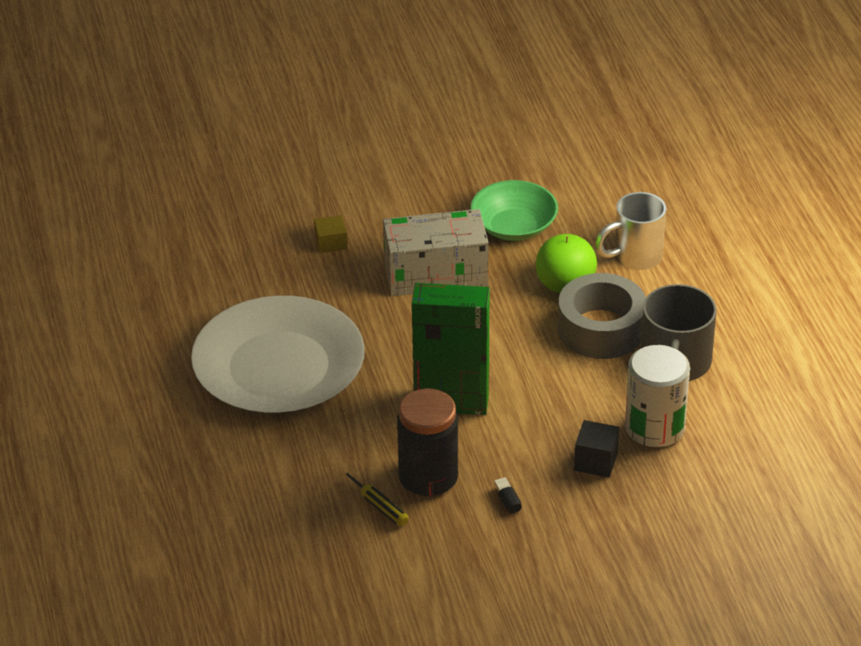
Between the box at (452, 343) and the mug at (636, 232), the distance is 0.37 m.
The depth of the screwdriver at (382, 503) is 2.86 m.
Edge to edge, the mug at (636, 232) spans 0.08 m.
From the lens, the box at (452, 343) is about 2.92 m away.
